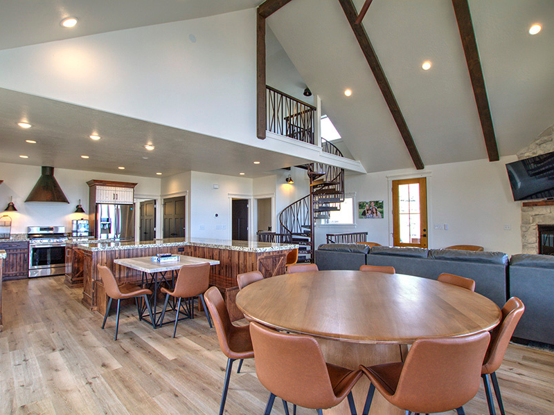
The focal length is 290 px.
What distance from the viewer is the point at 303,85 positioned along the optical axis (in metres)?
7.97

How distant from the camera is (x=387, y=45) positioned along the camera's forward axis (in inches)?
191

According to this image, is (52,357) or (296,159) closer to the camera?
(52,357)

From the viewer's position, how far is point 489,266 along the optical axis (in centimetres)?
303

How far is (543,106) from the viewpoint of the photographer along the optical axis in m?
4.71

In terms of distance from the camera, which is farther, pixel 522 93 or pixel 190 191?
pixel 190 191

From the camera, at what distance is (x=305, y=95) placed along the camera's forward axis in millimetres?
7775

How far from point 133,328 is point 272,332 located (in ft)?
9.69

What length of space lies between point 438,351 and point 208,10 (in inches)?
180

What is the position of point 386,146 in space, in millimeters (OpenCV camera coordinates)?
(2553, -1427, 6629)

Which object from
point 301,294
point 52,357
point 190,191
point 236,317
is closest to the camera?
point 301,294

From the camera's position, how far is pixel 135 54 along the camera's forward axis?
3.51m

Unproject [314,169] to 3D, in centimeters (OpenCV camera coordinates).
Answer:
(97, -101, 749)

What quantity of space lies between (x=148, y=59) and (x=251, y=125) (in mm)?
1724

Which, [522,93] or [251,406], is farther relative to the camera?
[522,93]

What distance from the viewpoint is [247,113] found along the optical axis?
4.72 metres

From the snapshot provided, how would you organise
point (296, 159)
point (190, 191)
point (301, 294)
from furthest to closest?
point (190, 191)
point (296, 159)
point (301, 294)

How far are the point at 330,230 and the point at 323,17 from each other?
18.1 feet

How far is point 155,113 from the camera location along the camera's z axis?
3.65 meters

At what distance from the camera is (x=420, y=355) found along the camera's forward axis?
1.13 metres

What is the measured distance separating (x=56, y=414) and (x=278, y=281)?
170cm

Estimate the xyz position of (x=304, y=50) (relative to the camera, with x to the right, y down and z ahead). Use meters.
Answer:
(0.54, -3.10, 5.62)

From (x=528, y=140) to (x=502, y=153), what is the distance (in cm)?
51
